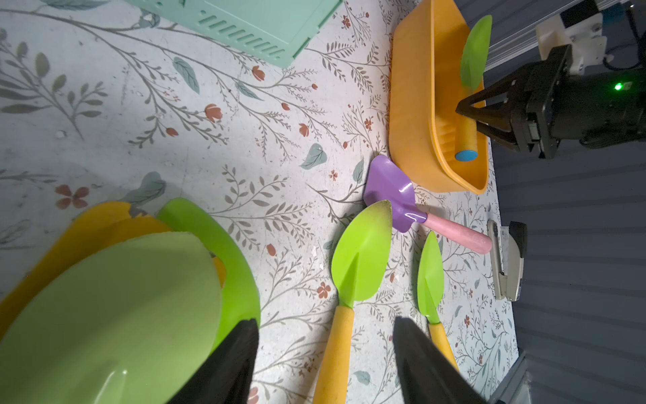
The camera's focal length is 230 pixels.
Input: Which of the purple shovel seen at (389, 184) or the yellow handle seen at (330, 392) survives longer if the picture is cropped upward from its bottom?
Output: the purple shovel
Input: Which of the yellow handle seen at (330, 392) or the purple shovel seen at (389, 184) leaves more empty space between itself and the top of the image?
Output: the yellow handle
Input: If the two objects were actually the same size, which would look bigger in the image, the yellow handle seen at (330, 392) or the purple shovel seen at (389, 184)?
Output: the yellow handle
